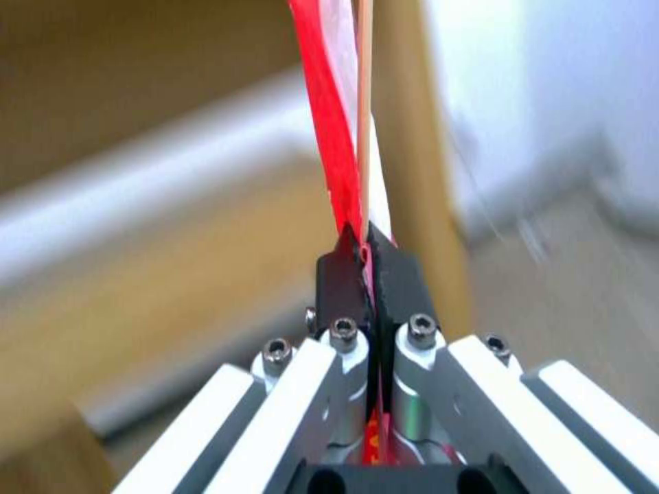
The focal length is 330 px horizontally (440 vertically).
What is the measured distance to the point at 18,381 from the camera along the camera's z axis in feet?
1.151

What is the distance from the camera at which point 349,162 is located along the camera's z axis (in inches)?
5.19

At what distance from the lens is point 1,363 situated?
0.346m

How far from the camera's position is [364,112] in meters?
0.124

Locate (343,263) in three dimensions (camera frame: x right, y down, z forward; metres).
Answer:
(0.005, 0.004, 0.118)

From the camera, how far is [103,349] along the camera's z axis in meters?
0.359

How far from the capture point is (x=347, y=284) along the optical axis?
10.9 centimetres

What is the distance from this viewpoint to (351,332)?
3.58 inches

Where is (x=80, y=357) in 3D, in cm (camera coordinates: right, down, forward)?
(-27.0, 8.9, 35.7)

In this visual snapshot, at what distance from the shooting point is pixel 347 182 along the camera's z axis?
0.446 feet

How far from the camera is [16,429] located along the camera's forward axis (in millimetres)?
354
